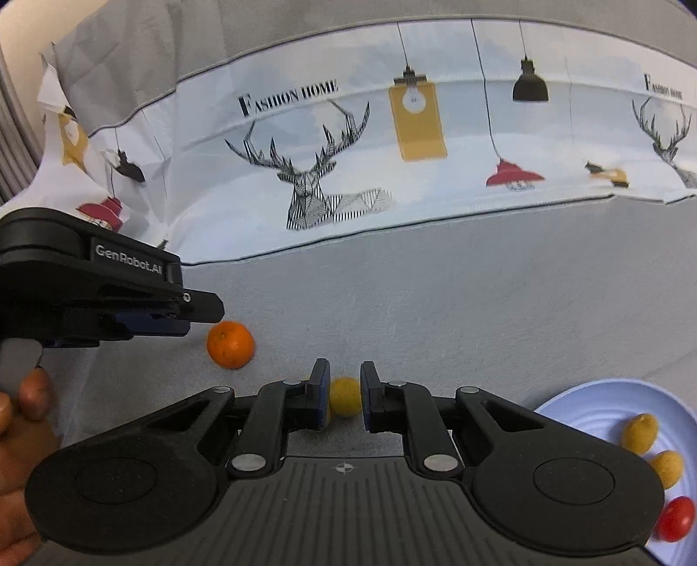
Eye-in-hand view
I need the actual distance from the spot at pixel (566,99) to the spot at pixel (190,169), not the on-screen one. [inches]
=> approx. 21.4 inches
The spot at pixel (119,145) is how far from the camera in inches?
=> approx. 14.0 inches
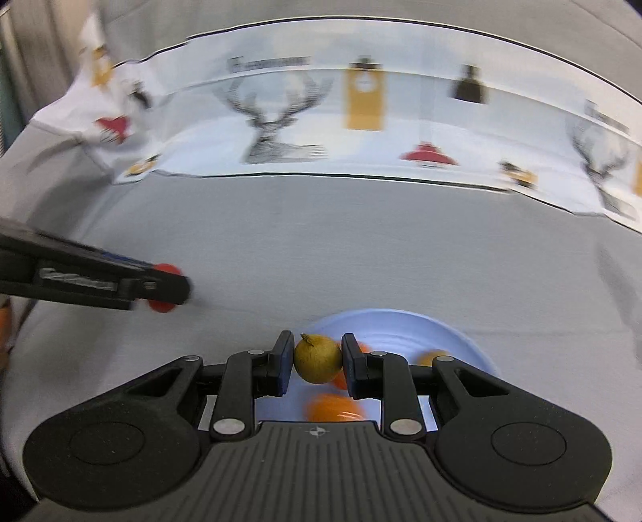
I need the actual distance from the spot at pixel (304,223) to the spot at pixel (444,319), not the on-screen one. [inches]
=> approx. 7.1 inches
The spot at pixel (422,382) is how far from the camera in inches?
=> approx. 3.4 inches
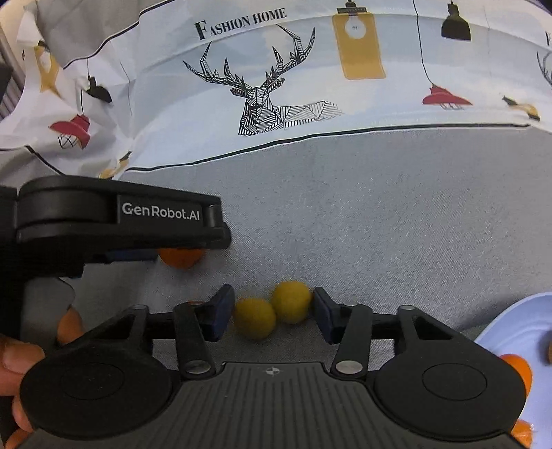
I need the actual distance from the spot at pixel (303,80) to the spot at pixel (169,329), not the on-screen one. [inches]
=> approx. 13.6 inches
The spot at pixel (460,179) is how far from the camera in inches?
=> approx. 7.2 inches
